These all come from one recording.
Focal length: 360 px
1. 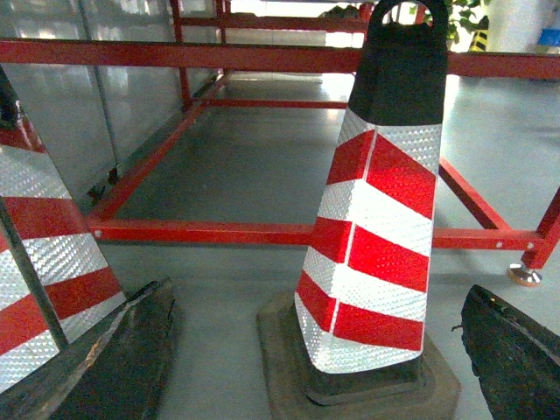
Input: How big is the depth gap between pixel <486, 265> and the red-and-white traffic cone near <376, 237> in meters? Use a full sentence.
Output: The distance from the camera to pixel <486, 265> exceeds that to the red-and-white traffic cone near <376, 237> by 0.522 m.
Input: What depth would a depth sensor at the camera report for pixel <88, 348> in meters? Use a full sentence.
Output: In camera coordinates, pixel <88, 348> has a depth of 0.070 m.
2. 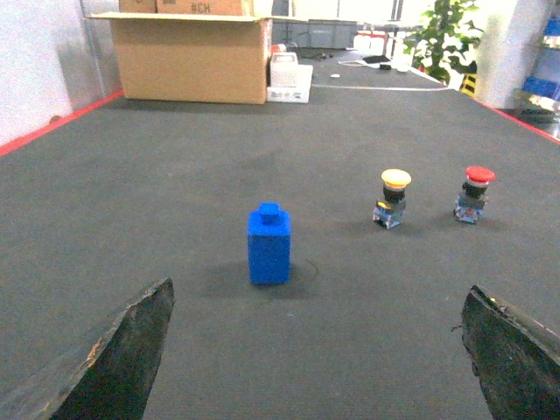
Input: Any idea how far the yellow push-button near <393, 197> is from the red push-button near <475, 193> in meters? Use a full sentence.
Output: A string stretched from the yellow push-button near <393, 197> to the red push-button near <475, 193> would measure 0.129 m.
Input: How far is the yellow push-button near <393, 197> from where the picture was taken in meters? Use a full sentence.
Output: The camera depth at the yellow push-button near <393, 197> is 0.493 m.
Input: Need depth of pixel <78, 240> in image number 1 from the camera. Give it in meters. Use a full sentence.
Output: The range from the camera to pixel <78, 240> in image number 1 is 0.537 m.
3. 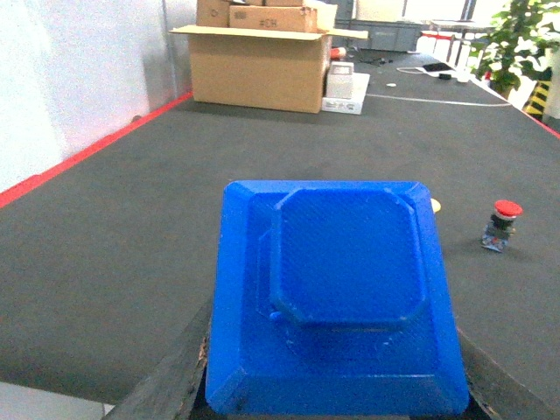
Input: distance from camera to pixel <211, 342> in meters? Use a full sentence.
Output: The camera depth at pixel <211, 342> is 0.064 m.
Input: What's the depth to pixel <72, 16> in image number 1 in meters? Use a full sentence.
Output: The picture puts pixel <72, 16> in image number 1 at a depth of 1.007 m.
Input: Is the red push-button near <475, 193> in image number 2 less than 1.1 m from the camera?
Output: Yep.
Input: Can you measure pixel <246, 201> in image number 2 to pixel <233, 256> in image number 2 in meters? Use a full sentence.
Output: distance from pixel <246, 201> in image number 2 to pixel <233, 256> in image number 2 is roughly 0.150 m
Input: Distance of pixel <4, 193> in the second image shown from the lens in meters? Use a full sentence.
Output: The camera is separated from pixel <4, 193> in the second image shown by 0.586 m.
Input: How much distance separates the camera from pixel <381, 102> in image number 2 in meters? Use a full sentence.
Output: The distance between the lens and pixel <381, 102> in image number 2 is 1.226 m.
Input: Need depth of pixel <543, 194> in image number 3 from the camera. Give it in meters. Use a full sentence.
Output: Pixel <543, 194> in image number 3 lies at roughly 0.775 m from the camera.
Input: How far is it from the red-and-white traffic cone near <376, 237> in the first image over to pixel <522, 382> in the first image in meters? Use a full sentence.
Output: From the red-and-white traffic cone near <376, 237> in the first image to pixel <522, 382> in the first image it is 0.430 m.
